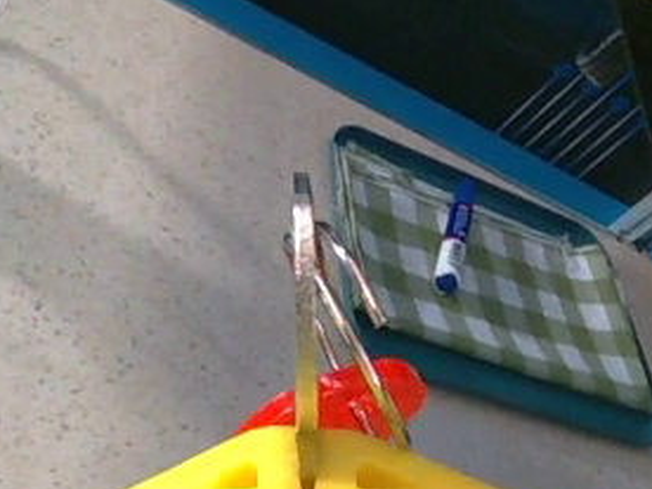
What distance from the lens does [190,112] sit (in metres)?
0.658

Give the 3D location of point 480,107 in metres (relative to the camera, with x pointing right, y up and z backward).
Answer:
(0.151, 0.135, -0.900)

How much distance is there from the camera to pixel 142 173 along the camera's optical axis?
0.596m

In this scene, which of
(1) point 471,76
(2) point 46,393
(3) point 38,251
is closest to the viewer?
(2) point 46,393

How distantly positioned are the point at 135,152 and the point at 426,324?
23.3 cm

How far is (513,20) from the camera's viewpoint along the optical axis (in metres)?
0.821

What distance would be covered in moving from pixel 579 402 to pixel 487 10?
343 mm

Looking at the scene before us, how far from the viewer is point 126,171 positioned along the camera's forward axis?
1.932 ft

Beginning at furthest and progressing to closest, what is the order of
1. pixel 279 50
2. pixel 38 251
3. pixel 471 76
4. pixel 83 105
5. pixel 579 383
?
pixel 471 76 > pixel 279 50 > pixel 579 383 > pixel 83 105 > pixel 38 251

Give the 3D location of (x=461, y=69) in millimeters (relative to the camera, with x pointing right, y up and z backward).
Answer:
(128, 165, -864)

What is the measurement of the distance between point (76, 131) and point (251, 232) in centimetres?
13.3

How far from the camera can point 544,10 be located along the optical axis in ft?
2.664

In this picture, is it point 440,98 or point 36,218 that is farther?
point 440,98

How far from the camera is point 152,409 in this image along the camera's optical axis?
0.503 metres

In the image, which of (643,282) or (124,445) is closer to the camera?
(124,445)

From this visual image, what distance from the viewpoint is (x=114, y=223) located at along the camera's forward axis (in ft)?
1.832

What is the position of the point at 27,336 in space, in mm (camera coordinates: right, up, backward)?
(-155, -47, -483)

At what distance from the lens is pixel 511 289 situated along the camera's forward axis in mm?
750

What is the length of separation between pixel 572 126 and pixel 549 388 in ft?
1.043

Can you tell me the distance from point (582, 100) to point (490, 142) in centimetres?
9.7

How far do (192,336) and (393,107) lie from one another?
373 millimetres

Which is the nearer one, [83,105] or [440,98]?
[83,105]

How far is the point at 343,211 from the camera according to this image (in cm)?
68.0
